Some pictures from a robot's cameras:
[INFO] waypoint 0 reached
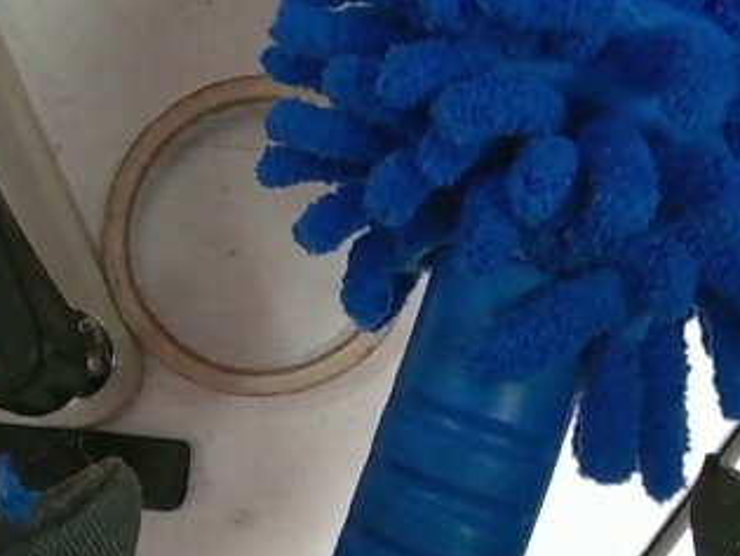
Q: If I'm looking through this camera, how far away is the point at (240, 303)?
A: It's roughly 27.7 cm from the lens.
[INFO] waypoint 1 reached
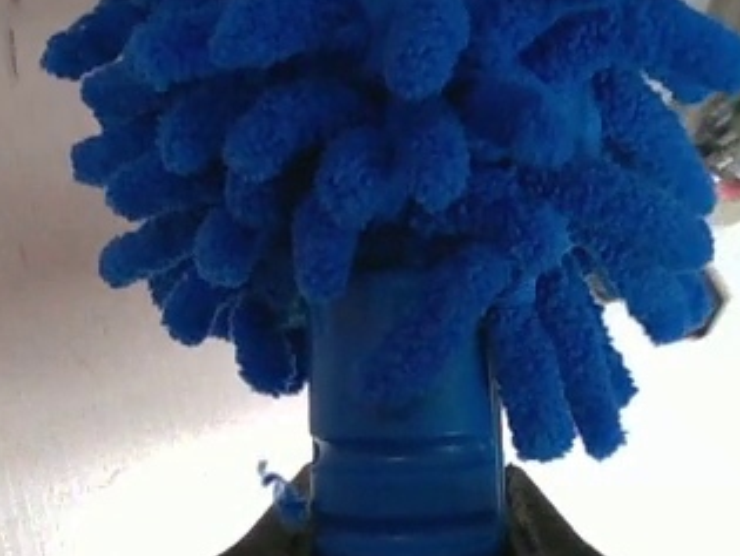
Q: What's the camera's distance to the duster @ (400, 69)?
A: The camera is 9.4 cm from the duster @ (400, 69).
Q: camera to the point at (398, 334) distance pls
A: Maybe 10.3 cm.
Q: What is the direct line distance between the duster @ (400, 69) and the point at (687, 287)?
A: ~4.3 cm
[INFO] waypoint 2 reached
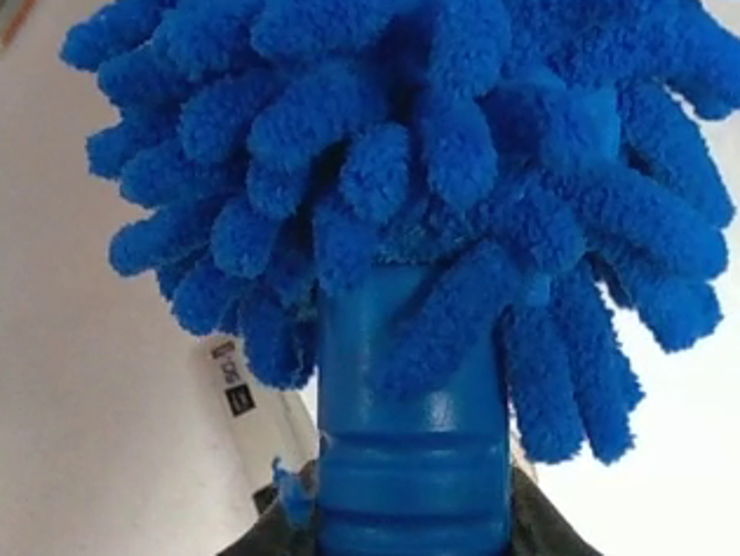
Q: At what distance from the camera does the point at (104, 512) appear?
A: About 50.7 cm from the camera.
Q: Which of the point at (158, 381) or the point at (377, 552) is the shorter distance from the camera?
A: The point at (377, 552) is closer to the camera.
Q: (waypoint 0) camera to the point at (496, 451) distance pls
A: Roughly 11.0 cm.
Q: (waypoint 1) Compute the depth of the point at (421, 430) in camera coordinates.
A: Its depth is about 10.6 cm.
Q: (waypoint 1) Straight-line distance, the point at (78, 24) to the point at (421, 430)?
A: They're about 6.9 cm apart.
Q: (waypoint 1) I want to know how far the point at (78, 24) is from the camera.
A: I'd say 12.4 cm.
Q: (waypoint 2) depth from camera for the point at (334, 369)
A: It's about 11.1 cm away.
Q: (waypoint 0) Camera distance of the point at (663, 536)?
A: About 26.7 cm from the camera.
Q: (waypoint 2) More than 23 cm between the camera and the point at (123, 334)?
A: yep
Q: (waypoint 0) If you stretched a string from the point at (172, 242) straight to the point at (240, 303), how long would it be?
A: That's roughly 2.7 cm.
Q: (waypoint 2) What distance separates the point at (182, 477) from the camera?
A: Close to 50.0 cm.
